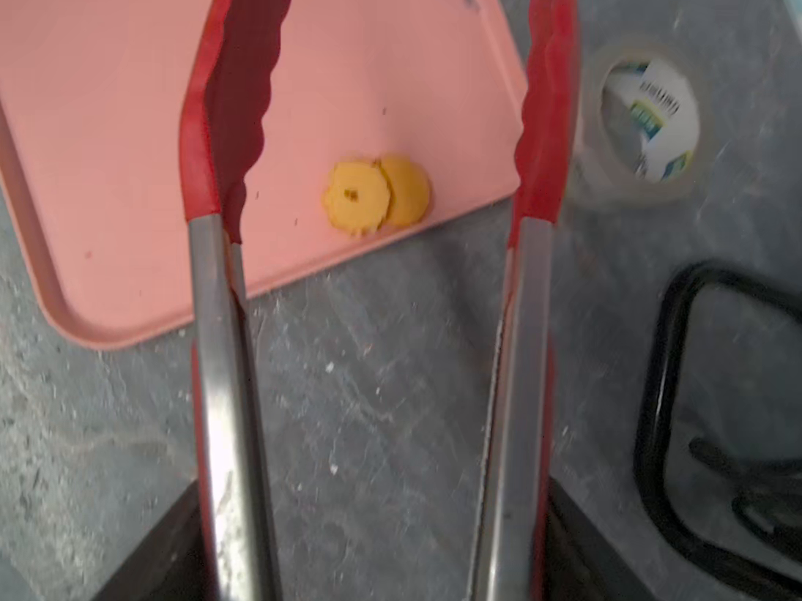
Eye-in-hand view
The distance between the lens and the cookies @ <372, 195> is 29 cm.
